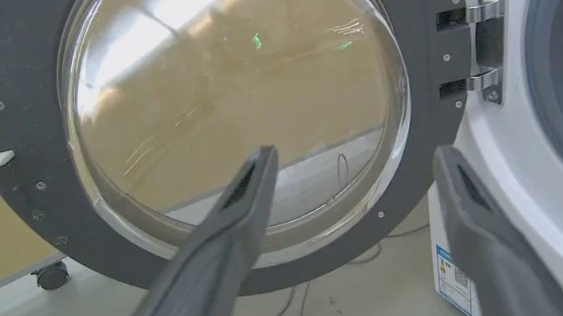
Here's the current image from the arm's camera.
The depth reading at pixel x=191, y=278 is 3.0 inches.
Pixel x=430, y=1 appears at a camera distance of 13.7 inches.
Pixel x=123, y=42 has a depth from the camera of 13.0 inches.
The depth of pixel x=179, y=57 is 13.2 inches.
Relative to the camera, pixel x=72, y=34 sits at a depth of 13.0 inches.
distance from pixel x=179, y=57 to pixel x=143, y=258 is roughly 8.3 inches
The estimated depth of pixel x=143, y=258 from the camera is 16.6 inches.
